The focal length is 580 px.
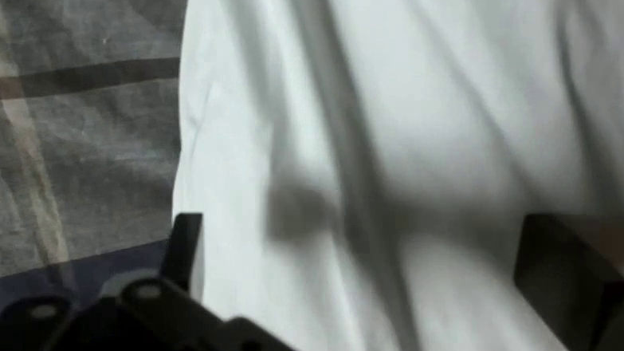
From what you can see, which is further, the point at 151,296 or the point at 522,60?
the point at 522,60

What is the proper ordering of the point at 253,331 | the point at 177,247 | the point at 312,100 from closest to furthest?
the point at 253,331 → the point at 177,247 → the point at 312,100

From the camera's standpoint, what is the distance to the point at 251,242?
0.185m

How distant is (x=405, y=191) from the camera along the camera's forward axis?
0.559ft

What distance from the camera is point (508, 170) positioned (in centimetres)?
16.3

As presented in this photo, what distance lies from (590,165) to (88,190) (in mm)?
182

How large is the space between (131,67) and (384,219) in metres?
0.121

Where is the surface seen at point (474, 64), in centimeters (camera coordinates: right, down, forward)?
(4.1, -2.8, 15.5)

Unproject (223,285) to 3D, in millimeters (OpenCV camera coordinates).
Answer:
(-30, 37, 193)

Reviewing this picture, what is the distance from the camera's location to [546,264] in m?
0.153

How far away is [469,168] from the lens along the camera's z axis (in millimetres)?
165

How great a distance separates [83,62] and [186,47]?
0.163 feet

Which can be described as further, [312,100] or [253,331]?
[312,100]

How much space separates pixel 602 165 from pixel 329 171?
0.072 m

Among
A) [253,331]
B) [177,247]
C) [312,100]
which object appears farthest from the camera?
[312,100]

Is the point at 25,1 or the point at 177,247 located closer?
the point at 177,247

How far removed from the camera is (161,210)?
25.3 centimetres

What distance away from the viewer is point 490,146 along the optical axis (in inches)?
6.37

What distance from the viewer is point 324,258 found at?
6.96 inches

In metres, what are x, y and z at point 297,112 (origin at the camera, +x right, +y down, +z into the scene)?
(-0.004, -0.018, 0.169)

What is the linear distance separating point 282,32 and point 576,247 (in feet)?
0.301

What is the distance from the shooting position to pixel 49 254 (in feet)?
0.784

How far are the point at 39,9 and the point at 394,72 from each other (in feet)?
0.440
